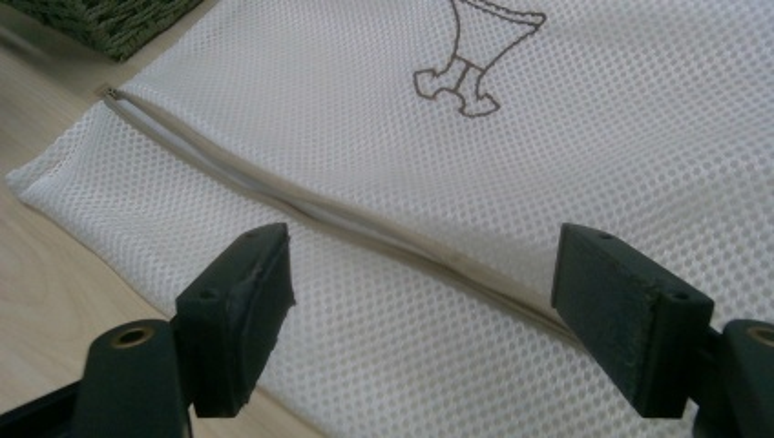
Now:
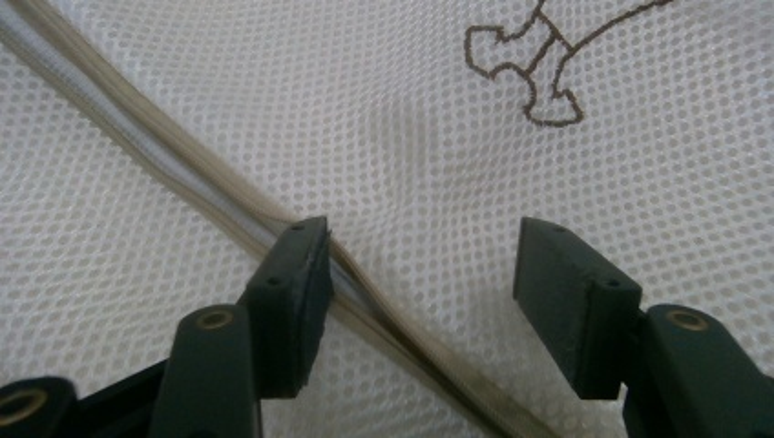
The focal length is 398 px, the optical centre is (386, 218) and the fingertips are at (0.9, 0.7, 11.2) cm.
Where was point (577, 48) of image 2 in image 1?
[487, 68]
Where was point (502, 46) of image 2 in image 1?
[436, 79]
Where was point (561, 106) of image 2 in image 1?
[484, 103]
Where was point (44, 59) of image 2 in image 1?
[151, 128]
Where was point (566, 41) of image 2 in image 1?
[478, 66]
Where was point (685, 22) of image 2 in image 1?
[549, 40]
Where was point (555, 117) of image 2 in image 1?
[482, 110]
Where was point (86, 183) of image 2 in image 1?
[192, 201]
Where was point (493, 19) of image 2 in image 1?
[428, 64]
